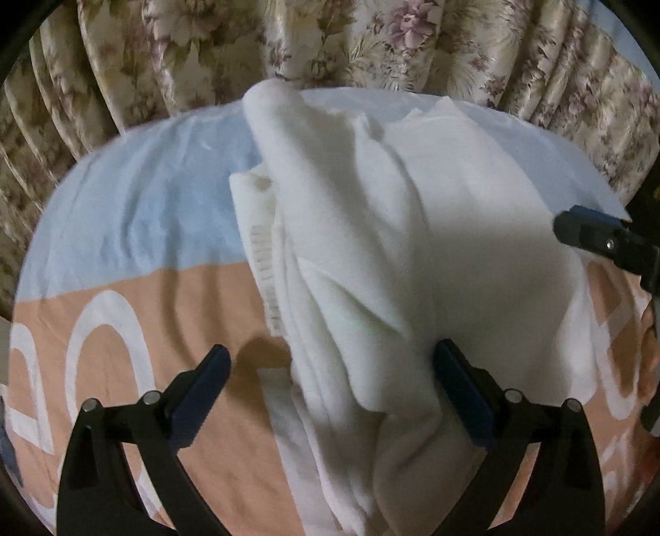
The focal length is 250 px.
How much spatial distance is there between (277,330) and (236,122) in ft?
0.72

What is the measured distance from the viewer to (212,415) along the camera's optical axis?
0.10 meters

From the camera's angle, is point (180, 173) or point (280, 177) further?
point (180, 173)

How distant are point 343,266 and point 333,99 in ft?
0.84

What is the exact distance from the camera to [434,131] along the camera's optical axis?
0.16 meters

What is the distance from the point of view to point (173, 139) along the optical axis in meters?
0.20

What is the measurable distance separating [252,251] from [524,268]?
0.492ft

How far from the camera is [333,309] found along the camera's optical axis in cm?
9.0

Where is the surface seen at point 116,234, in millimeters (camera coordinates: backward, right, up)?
(-151, -174, 29)

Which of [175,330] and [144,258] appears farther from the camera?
[144,258]

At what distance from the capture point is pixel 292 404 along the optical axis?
4.35 inches

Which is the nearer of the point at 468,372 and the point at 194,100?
the point at 468,372

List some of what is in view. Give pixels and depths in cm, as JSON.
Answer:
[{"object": "bed", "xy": [123, 231], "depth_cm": 15.3}, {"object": "white garment", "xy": [371, 256], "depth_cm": 9.1}]

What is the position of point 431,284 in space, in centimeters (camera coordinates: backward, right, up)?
(-10.8, 4.6, -0.6)

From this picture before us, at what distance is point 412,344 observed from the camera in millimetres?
92

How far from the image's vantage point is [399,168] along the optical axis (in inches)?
4.76

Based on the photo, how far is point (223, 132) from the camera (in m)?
0.21

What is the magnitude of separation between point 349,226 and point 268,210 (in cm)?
7.0
